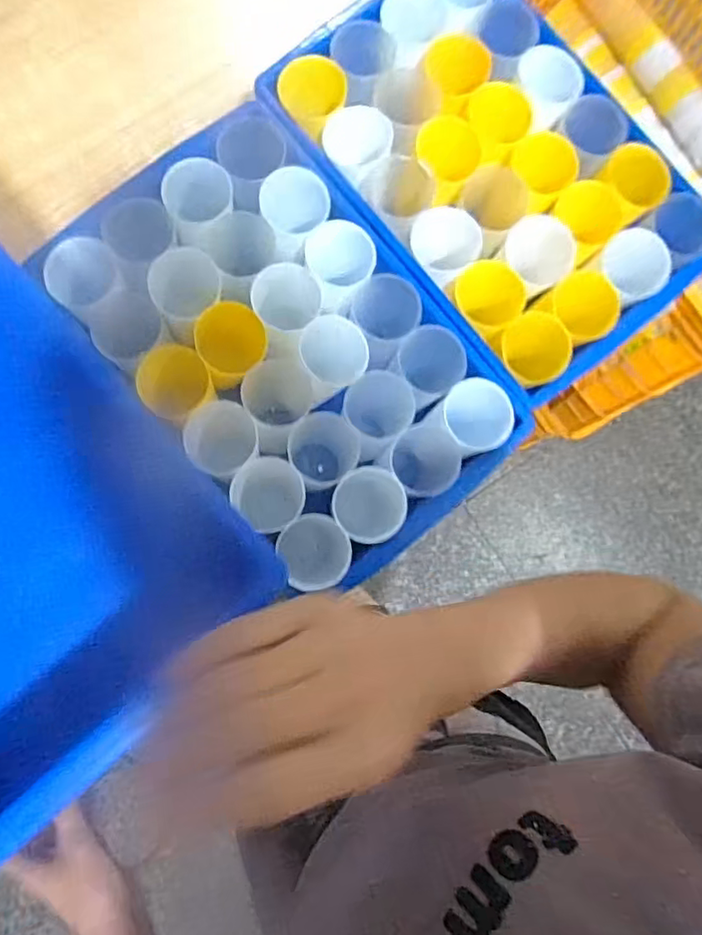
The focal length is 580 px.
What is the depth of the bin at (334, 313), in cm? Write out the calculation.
Endpoints: (142, 172), (437, 524)
True span: about 44.4 cm
Apparent span = sqrt((437 - 142)^2 + (524 - 172)^2) = 459 px
Distance = focal length * true span / apparent span = 580 * 44.4 / 459 = 56.1 cm
